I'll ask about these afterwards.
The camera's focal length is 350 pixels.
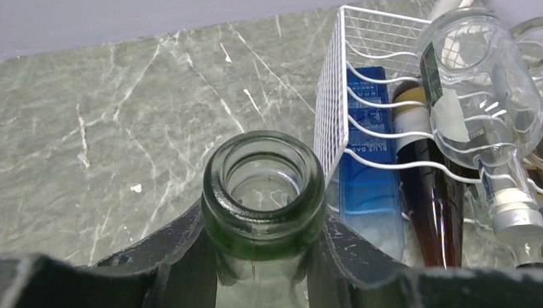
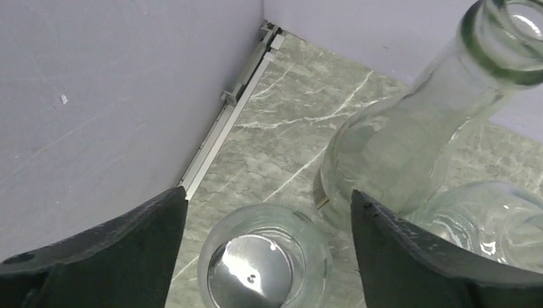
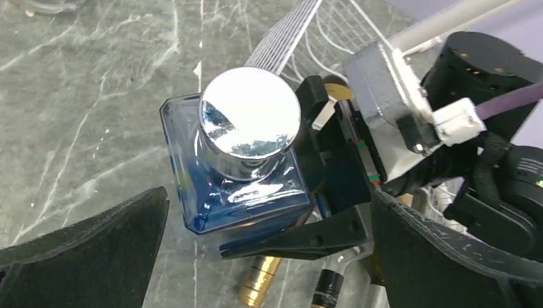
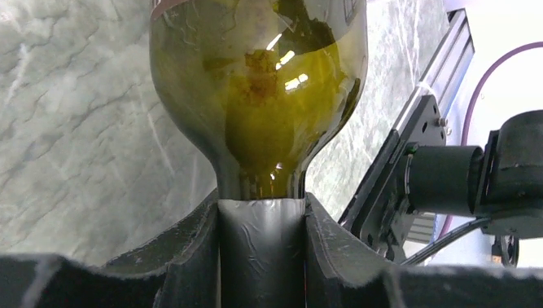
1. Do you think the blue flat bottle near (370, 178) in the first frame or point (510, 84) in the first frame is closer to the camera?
point (510, 84) in the first frame
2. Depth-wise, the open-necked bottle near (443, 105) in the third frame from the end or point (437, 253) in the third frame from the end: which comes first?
point (437, 253) in the third frame from the end
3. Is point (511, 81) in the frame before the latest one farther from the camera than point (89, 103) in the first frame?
no
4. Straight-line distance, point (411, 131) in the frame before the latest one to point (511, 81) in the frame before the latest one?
9.3 centimetres
